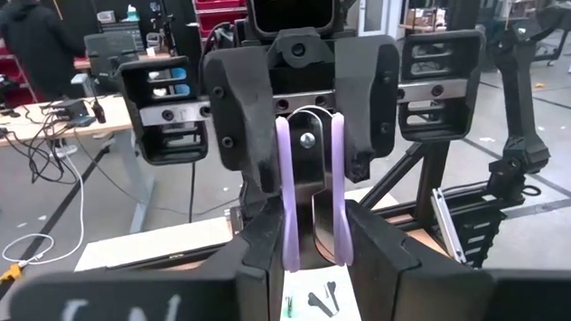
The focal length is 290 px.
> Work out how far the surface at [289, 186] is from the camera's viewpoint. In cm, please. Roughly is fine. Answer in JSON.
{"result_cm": 9}
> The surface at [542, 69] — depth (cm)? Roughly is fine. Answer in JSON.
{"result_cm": 472}
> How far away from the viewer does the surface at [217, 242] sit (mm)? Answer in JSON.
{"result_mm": 661}
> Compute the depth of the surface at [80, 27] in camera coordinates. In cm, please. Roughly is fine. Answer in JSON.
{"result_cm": 417}
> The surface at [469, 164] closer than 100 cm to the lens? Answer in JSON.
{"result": false}
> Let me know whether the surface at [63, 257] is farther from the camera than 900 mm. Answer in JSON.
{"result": true}
